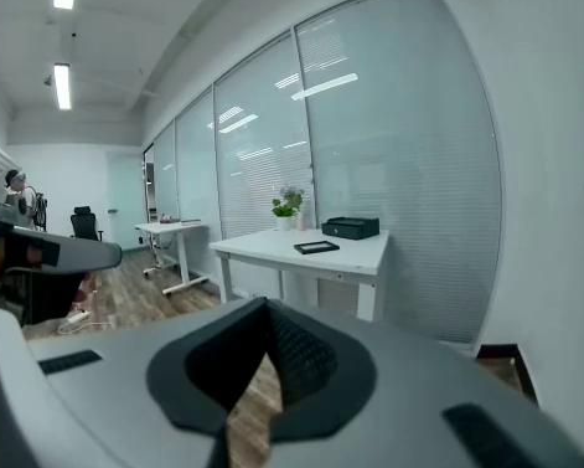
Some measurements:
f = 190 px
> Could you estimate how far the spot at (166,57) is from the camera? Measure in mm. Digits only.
1762
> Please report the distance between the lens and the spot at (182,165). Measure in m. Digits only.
2.162
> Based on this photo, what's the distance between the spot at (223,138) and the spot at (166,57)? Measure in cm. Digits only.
217.9
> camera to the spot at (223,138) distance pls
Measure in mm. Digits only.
1610
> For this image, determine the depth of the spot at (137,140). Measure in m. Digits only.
3.055
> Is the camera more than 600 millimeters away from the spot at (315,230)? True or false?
True
